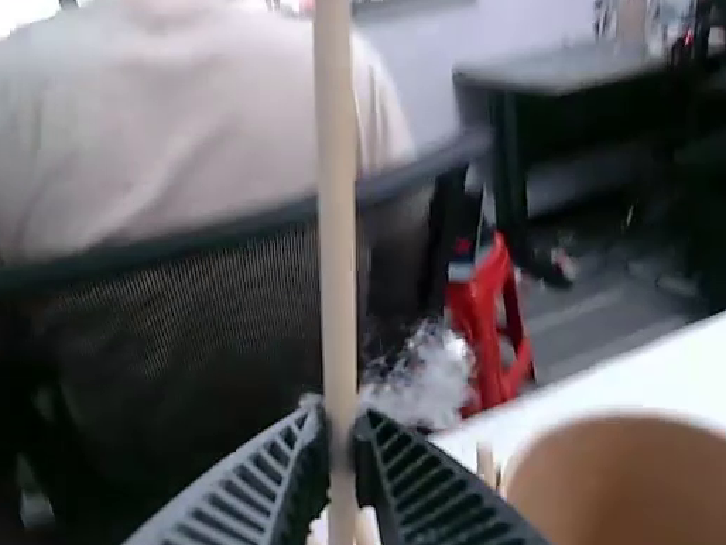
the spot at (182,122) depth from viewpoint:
51.0cm
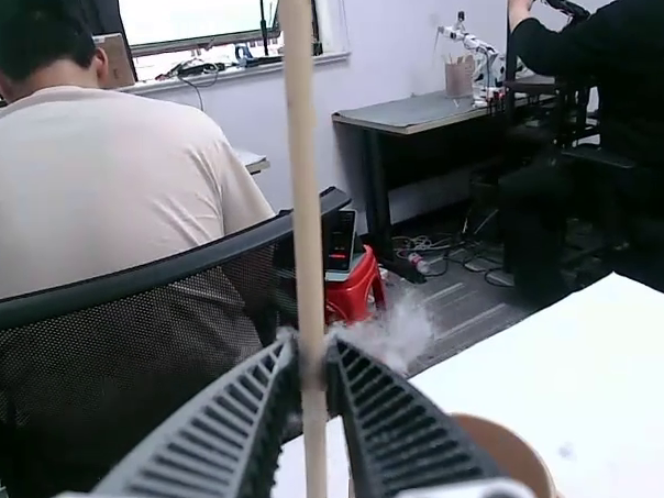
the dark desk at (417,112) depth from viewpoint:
212.8cm
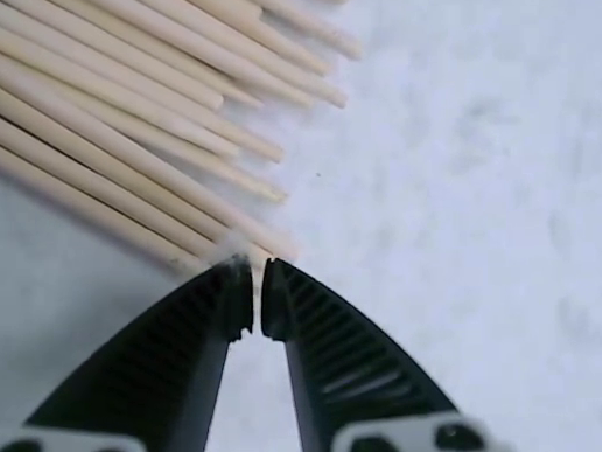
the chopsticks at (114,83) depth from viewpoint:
13.9cm
